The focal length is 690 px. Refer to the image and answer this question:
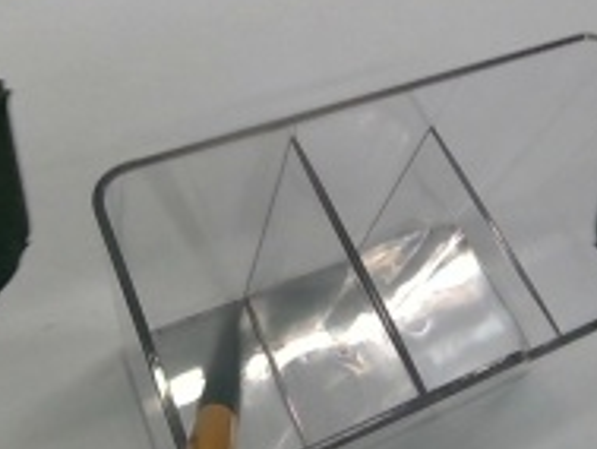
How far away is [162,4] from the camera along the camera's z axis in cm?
27.9

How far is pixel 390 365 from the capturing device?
22.5 cm

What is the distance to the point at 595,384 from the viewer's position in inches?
9.31

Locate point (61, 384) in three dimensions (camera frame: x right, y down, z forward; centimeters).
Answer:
(-7.1, 4.8, 20.6)

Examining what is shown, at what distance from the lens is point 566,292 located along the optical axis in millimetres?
251

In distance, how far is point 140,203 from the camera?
0.140m

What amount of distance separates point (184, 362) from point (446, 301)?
89 mm

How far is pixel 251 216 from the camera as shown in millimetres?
170

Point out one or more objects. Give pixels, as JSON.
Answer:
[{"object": "clear plastic organiser", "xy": [361, 264]}]

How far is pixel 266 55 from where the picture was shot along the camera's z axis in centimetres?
27.6

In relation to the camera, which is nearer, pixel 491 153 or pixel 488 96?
pixel 488 96

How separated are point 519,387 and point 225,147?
0.147 m

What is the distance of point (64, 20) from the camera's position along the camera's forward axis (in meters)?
0.267

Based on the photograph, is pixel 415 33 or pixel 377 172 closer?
pixel 377 172

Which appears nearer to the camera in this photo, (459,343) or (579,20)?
(459,343)

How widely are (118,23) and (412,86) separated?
16.4 centimetres

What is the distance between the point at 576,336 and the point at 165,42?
19.3 centimetres

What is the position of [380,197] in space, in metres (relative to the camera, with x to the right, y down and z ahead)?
(0.023, -0.008, 0.199)
